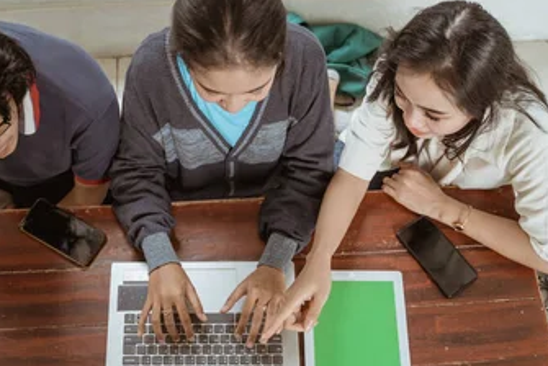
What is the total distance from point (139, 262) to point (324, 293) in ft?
1.15

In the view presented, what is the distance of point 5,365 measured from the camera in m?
1.22

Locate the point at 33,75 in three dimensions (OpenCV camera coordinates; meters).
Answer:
(-0.43, -0.19, 1.24)

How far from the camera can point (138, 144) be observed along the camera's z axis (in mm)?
1373

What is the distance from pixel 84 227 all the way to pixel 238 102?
42 centimetres

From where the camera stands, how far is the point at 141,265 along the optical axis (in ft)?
4.33

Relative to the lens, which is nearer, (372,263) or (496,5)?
(372,263)

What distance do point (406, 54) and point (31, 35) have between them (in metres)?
0.70

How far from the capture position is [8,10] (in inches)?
83.2

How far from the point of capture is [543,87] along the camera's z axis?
2430mm

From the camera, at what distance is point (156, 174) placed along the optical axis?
4.63ft

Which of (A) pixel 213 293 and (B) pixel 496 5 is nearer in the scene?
(A) pixel 213 293

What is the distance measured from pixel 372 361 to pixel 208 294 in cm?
32

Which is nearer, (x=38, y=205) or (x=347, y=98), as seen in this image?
(x=38, y=205)

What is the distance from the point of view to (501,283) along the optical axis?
1346mm

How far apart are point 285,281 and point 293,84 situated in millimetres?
364

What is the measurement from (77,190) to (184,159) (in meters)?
0.27

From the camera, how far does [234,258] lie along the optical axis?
1339mm

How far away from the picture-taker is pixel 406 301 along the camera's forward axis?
4.31 feet

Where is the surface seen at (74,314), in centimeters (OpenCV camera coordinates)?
(-37, 24, 126)

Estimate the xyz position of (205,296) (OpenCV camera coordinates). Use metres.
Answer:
(-0.13, 0.21, 1.29)
